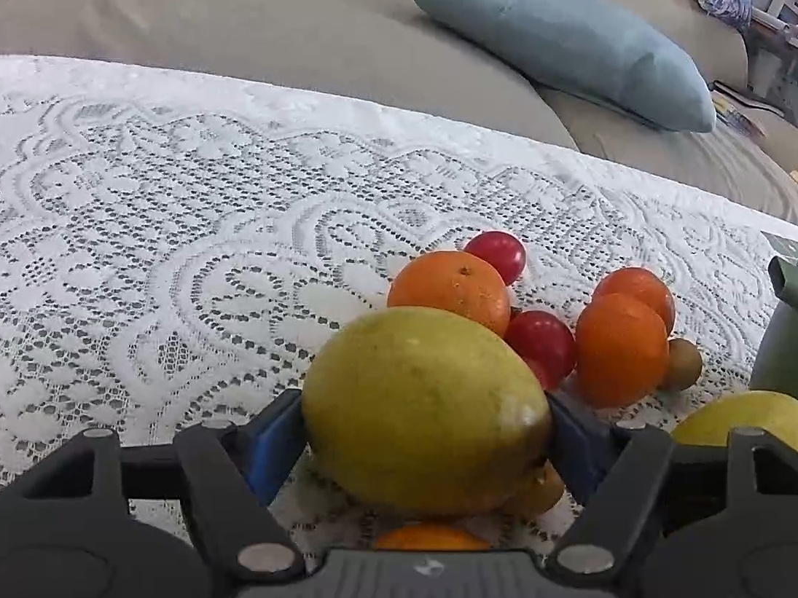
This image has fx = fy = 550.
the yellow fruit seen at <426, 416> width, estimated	6.1 cm.
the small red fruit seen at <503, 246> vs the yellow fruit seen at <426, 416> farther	The small red fruit.
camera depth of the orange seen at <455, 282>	20.1 cm.
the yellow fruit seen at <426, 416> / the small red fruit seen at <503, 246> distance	15.4 cm.
